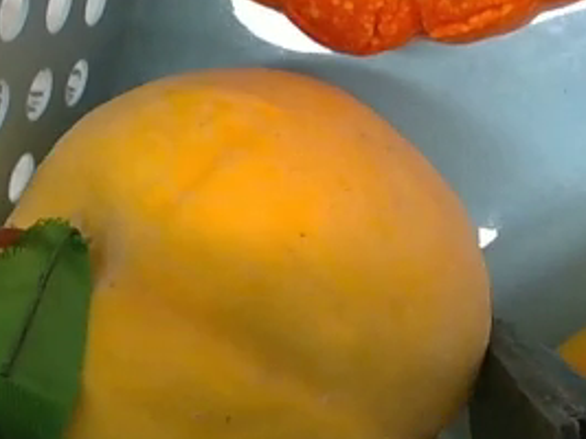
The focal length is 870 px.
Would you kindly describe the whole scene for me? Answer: A large yellow-orange object that looks like a fruit fills much of the view, with a green leaf at its left side. It sits in a grey container with holes in one side, and a bumpy orange object is partly visible at the top. A dark piece, probably part of the gripper, and a bit of something yellow show at the lower right.
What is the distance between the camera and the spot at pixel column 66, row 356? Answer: roughly 10.3 cm
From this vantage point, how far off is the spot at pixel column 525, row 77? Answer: roughly 16.8 cm
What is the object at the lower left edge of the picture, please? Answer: A green leaf
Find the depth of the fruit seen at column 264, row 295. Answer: roughly 10.6 cm
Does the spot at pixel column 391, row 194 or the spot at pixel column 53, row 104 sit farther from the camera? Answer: the spot at pixel column 53, row 104
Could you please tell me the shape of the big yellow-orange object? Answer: It has a smooth, rounded shape.
